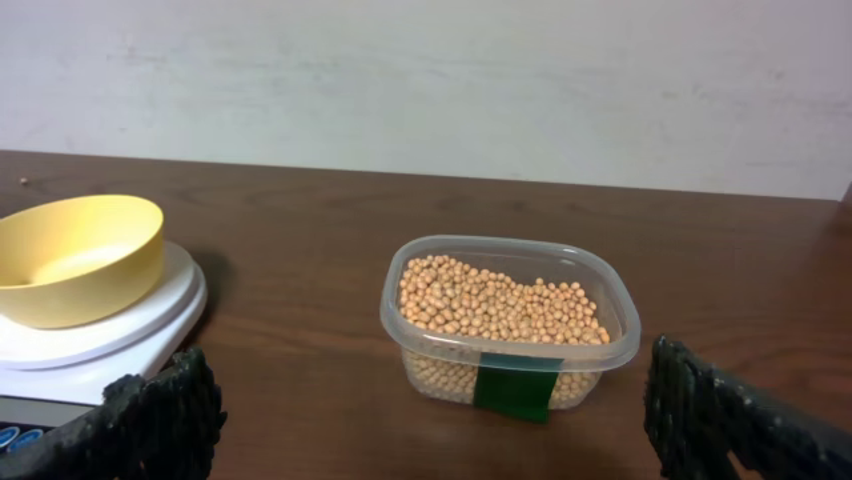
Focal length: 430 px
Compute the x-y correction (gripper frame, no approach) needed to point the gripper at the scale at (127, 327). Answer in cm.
left: 20.0 centimetres, down: 10.4 centimetres

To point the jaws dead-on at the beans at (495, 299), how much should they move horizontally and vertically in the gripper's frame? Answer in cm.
right: 5.1 centimetres, down: 9.5 centimetres

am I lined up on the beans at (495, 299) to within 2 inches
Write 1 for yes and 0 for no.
0

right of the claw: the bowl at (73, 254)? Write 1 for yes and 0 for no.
0

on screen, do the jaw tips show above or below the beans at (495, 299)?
below

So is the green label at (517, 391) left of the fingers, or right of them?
right

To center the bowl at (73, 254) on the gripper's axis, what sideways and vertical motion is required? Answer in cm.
left: 27.6 centimetres, down: 8.1 centimetres

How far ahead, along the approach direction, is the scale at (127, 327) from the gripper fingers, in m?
0.165 metres

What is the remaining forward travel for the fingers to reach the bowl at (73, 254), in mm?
228 millimetres

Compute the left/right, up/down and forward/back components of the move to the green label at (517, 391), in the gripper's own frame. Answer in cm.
right: 5.8 centimetres, down: 12.4 centimetres, forward: 13.0 centimetres

